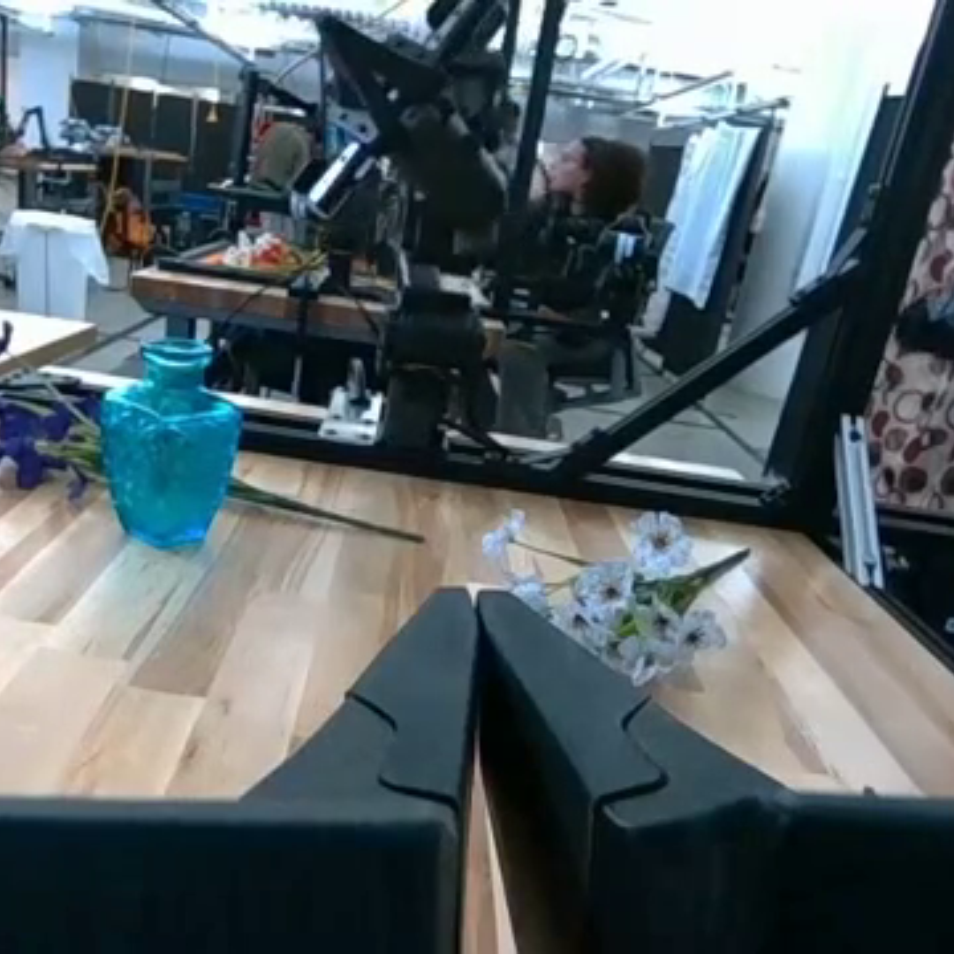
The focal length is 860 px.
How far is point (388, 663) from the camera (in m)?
0.081
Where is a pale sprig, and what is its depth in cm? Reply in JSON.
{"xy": [626, 589], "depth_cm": 44.9}
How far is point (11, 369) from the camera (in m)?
0.939
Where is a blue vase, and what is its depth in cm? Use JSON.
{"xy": [168, 443], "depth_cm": 51.1}
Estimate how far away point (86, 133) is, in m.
4.741
